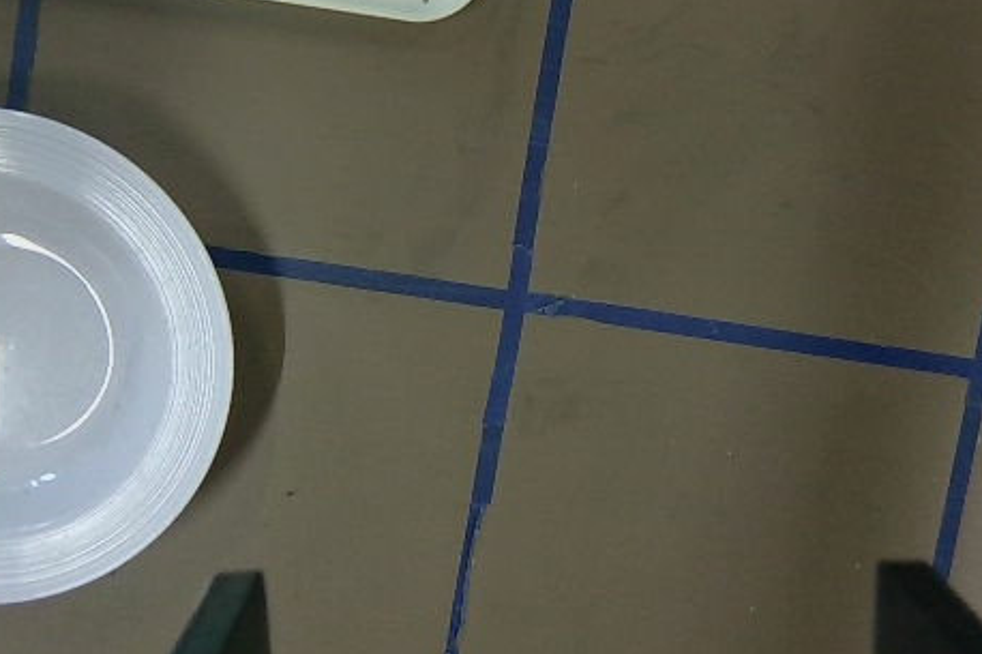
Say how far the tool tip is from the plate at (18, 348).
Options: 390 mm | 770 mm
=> 390 mm
